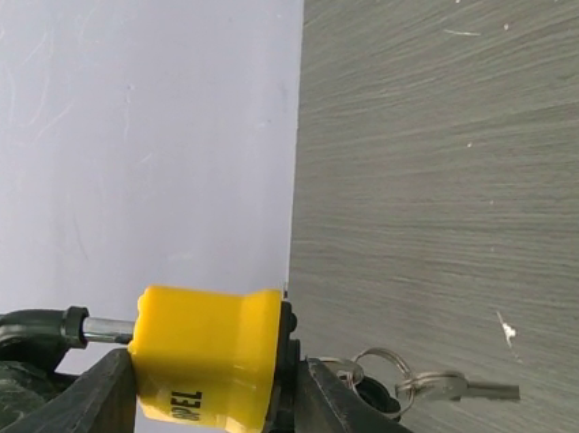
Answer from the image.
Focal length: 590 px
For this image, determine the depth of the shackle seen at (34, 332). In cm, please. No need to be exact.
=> 15 cm
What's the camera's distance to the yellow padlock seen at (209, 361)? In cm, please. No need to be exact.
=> 13 cm
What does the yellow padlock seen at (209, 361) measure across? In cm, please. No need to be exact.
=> 3 cm
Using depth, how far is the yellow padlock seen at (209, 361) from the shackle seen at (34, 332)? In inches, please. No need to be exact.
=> 2 in
